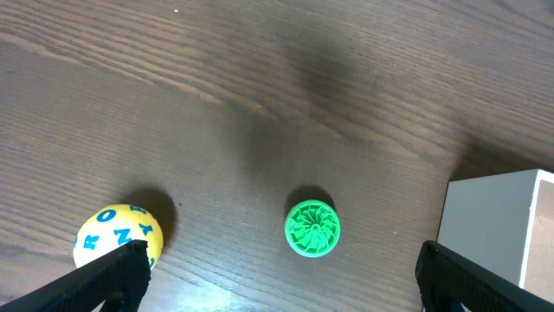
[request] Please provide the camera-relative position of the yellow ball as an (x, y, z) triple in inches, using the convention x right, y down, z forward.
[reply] (-4.8, 2.1, 8.6)
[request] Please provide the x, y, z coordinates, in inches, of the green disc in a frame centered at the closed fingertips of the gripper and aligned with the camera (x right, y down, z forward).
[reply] (1.3, 1.2, 6.4)
